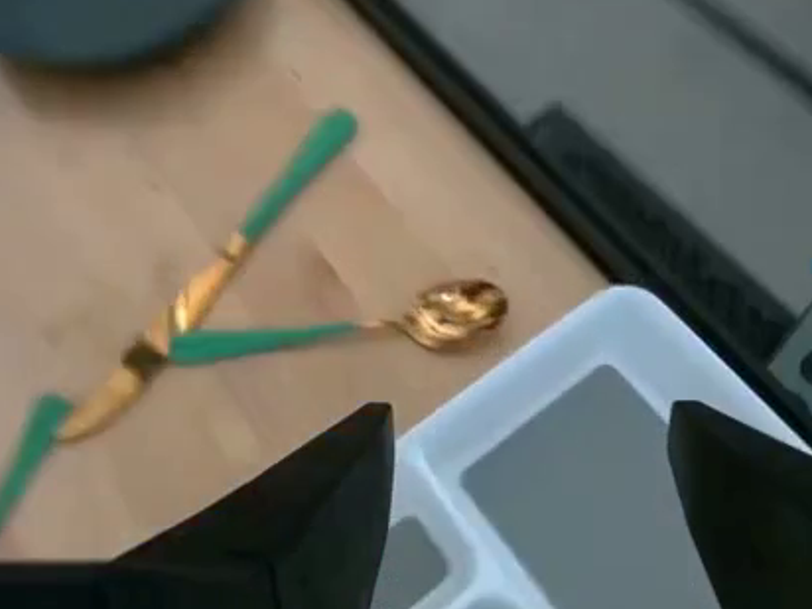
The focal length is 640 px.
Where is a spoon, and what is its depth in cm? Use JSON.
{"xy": [456, 312], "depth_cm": 32.3}
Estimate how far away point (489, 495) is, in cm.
28.5
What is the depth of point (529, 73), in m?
1.556
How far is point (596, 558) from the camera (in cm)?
27.4
